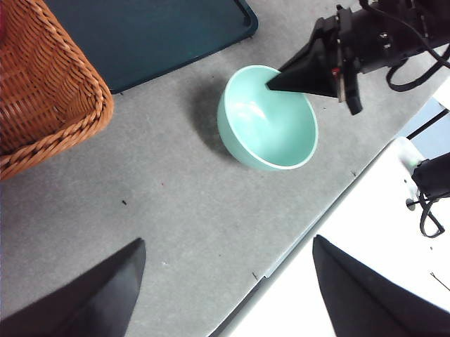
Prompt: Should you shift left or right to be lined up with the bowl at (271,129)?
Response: right

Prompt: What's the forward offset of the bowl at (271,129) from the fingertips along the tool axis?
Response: 29.0 cm

